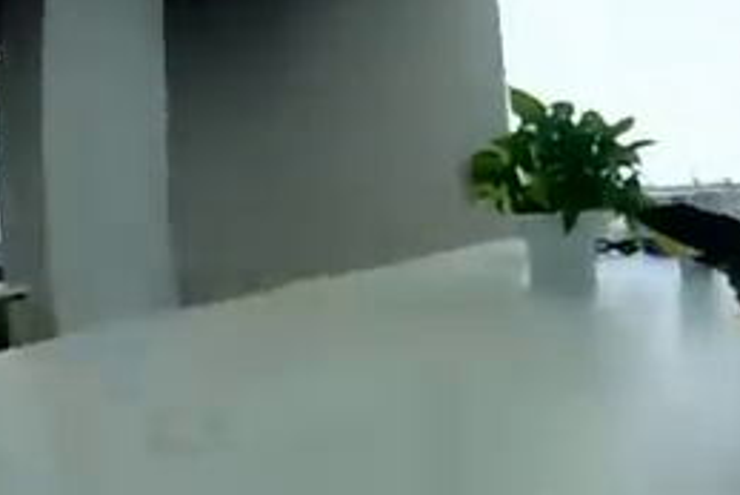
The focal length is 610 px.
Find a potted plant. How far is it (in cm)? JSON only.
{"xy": [561, 173], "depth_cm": 110.6}
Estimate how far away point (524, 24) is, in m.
2.569
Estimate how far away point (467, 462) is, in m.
0.385
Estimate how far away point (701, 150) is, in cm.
223.2
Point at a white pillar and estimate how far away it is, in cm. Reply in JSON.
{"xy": [84, 201], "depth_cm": 274.3}
